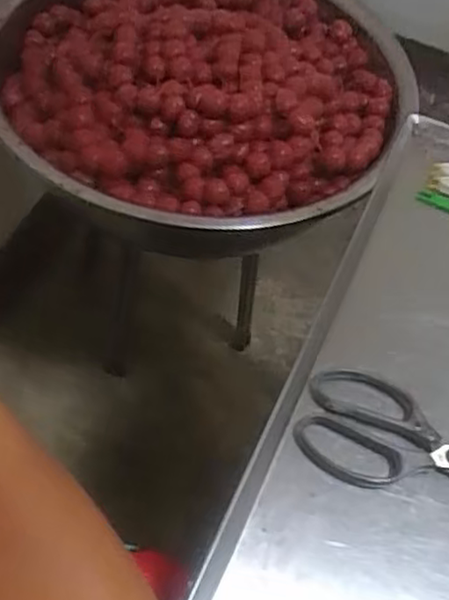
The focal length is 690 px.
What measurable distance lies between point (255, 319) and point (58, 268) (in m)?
0.471

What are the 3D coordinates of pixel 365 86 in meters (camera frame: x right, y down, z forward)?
(0.207, -0.314, 1.023)

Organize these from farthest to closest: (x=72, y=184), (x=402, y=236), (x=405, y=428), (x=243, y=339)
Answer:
(x=243, y=339) > (x=72, y=184) > (x=402, y=236) > (x=405, y=428)

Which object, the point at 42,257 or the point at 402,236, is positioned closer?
the point at 402,236

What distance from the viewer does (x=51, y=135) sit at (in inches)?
35.62

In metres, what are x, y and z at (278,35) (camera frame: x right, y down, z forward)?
(0.074, -0.359, 0.940)

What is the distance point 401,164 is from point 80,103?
42.2 centimetres

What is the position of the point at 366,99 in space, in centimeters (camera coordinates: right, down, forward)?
(20.7, -29.2, 101.3)

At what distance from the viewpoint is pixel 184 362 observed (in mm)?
1469

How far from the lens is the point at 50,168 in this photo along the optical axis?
2.789 ft

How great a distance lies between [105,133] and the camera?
2.873 feet

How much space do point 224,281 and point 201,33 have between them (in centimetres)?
59.6

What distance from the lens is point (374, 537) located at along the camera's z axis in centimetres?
52.7

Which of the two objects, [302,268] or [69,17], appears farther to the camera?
[302,268]

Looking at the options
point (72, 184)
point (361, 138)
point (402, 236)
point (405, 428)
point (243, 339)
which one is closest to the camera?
point (405, 428)

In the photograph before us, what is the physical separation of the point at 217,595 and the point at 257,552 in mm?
43

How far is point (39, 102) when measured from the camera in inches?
36.55

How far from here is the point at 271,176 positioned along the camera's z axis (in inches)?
35.81

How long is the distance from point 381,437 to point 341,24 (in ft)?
2.348

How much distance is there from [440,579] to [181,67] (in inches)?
25.92

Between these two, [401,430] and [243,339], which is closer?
[401,430]

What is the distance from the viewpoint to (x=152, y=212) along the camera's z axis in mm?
834

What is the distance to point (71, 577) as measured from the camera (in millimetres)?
339
